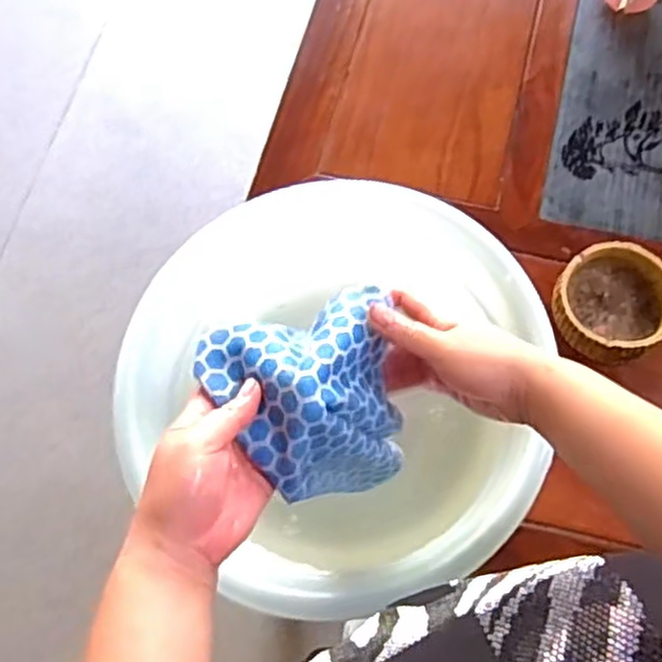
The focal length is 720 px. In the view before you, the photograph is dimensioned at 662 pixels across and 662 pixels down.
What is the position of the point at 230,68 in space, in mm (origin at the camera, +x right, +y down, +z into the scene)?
(-240, -652, 1769)

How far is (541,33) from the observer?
875 millimetres

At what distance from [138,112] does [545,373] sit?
1509 mm

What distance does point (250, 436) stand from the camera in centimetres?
48.8

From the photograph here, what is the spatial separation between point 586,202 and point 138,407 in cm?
53.5

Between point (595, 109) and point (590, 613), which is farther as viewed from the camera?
point (595, 109)

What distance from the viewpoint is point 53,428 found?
158.0cm

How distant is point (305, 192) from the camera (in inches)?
27.05

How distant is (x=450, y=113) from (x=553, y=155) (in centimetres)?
13.5

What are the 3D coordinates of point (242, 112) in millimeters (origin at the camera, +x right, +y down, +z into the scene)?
(-204, -523, 1705)

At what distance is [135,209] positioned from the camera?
1.640 meters

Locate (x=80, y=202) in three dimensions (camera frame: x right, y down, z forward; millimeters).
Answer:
(-548, -290, 1638)

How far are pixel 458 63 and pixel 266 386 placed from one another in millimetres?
575

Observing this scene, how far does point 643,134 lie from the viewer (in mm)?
826

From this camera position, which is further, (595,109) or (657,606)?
(595,109)

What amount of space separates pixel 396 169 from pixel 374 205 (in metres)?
0.173

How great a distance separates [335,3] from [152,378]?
1.850ft

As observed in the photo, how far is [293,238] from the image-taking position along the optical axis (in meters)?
0.689

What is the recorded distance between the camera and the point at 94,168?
1.676 meters

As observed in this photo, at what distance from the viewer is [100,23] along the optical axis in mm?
1800
